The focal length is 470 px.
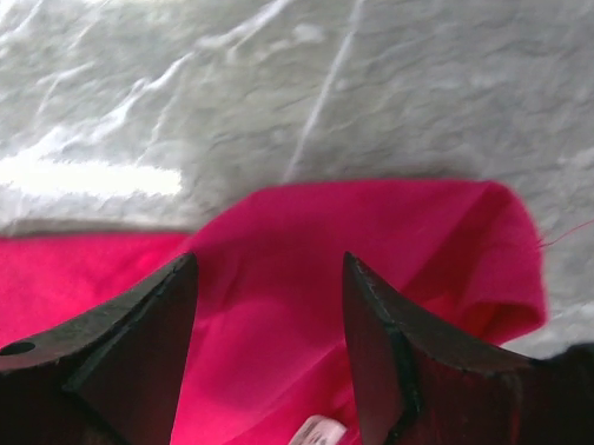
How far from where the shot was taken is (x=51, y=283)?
163mm

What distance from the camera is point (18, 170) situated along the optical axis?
6.06 inches

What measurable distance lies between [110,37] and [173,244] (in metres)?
0.071

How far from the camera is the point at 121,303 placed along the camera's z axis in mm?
100

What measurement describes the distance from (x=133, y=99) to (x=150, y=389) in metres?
0.092

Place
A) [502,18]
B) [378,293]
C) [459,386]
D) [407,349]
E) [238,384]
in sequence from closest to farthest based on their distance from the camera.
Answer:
[459,386], [407,349], [378,293], [502,18], [238,384]

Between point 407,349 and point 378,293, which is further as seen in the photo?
point 378,293

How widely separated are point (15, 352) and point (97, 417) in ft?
0.054

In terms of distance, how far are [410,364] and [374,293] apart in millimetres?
36

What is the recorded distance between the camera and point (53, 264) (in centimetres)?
16.1

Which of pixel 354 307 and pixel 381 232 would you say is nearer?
pixel 354 307

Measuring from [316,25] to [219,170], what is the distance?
5.6 centimetres

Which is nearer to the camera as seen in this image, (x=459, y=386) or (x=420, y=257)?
(x=459, y=386)

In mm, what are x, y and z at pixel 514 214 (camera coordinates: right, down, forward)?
(68, -2, 146)

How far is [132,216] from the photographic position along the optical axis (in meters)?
0.163

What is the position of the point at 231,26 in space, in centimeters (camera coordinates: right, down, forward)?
(-2.0, -6.0, 13.9)

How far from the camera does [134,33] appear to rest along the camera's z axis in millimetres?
138

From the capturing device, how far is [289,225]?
0.154 meters

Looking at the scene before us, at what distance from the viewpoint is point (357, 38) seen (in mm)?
143

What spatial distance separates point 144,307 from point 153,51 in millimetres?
84

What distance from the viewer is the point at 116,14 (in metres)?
0.136

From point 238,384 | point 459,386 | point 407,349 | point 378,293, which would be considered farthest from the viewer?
point 238,384

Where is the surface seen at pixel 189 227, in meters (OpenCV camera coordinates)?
(-0.039, 0.002, 0.166)
